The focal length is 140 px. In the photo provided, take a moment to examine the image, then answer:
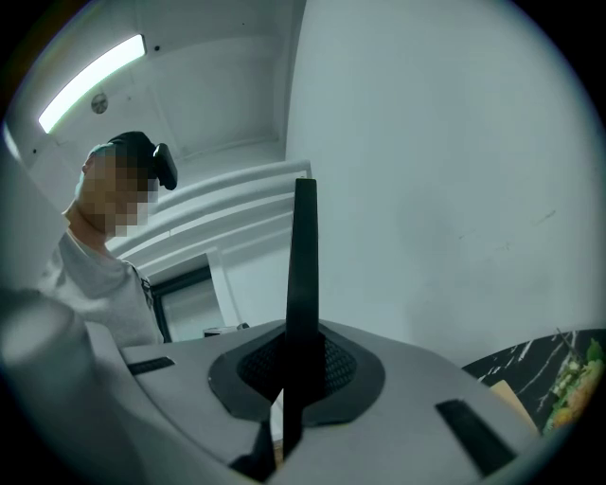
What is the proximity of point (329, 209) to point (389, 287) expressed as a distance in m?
0.65

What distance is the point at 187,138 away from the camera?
4.106 ft

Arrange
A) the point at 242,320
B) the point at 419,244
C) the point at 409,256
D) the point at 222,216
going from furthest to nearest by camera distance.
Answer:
the point at 222,216 > the point at 242,320 > the point at 409,256 > the point at 419,244

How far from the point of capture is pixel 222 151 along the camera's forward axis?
1.56 meters

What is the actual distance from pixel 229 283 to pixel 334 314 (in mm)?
941

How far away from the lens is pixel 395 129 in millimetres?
387

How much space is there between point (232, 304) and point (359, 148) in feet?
4.34

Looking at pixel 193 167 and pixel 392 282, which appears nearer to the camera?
pixel 392 282

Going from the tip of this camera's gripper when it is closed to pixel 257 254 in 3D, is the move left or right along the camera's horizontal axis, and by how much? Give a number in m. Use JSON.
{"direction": "left", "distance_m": 0.413}

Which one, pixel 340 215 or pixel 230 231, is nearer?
pixel 340 215

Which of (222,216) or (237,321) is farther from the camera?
(222,216)

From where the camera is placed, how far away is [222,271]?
1.10 m

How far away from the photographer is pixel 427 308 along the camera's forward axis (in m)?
0.50

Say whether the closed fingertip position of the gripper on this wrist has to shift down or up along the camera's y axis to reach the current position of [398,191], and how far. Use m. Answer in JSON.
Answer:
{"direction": "up", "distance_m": 0.270}

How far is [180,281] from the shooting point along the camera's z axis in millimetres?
1211

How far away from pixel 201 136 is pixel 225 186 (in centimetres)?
130.2

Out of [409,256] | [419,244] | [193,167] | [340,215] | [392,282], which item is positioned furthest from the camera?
[193,167]

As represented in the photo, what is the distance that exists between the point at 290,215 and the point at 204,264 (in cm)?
102.4

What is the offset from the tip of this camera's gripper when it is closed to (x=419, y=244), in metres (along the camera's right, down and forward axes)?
(0.469, -0.056, 0.373)

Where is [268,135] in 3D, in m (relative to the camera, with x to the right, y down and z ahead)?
(-0.496, -1.541, 1.694)

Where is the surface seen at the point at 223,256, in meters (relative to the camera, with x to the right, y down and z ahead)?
(-0.718, 0.095, 1.190)

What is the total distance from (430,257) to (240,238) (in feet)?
4.50

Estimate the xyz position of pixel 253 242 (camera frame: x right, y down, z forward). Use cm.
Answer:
(-46.7, -2.5, 128.2)

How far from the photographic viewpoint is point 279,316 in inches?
42.99

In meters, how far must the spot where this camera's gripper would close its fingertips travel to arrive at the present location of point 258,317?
1.15

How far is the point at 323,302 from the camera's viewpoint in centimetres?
120.6

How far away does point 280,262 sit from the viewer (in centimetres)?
125.8
